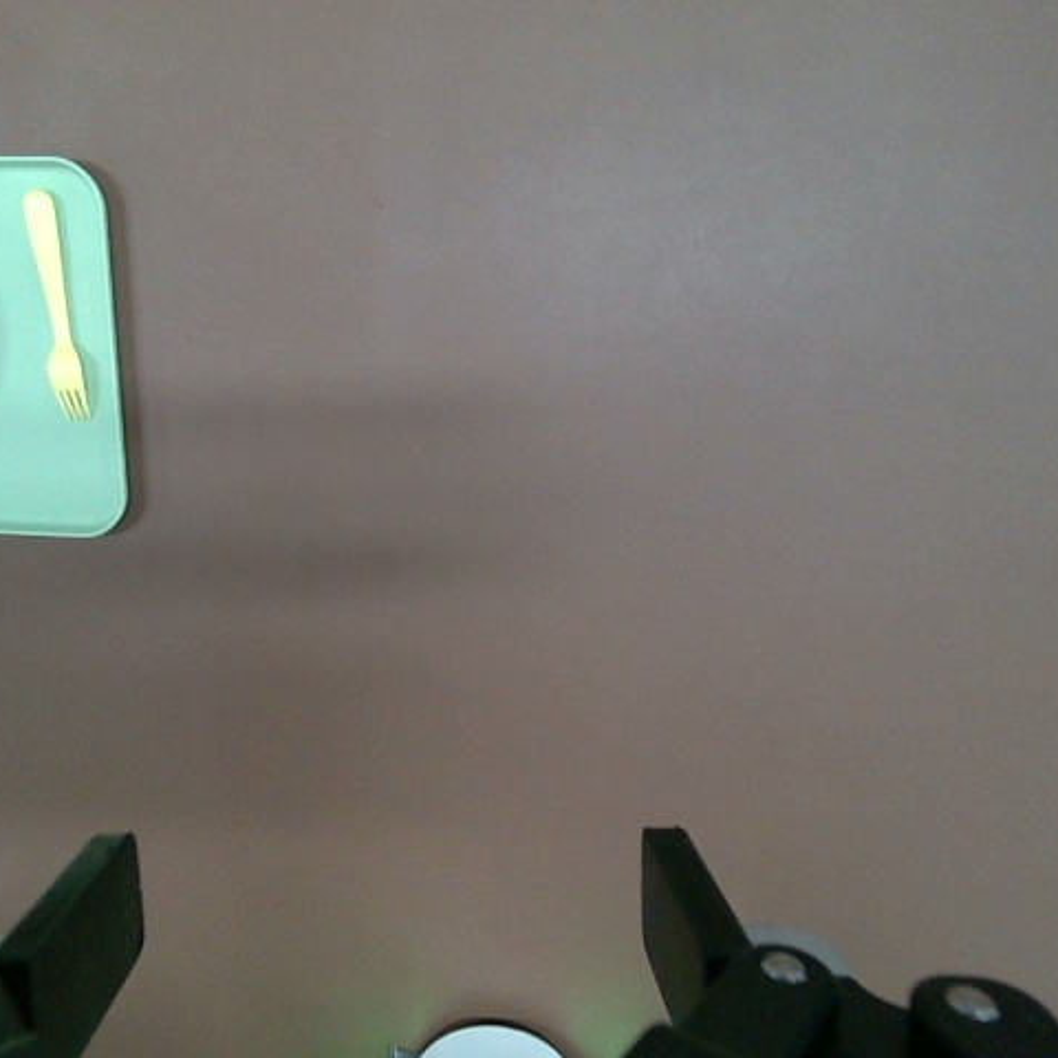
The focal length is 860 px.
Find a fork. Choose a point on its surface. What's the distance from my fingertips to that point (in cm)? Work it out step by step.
Where the fingertips would meet: at (392, 843), depth ~ 16.4 cm
Fork: at (62, 364), depth ~ 60.6 cm
Ahead = object depth - fingertip depth = 60.6 - 16.4 = 44.2 cm
Right of the fingertips ~ -26.5 cm
Down from the fingertips ~ -18.0 cm
Total distance = sqrt(ahead**2 + right**2 + down**2) = sqrt(44.2**2 + (-26.5)**2 + (-18.0)**2) = 54.6 cm
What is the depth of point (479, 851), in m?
0.686
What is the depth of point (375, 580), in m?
0.635
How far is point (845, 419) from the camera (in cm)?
57.6
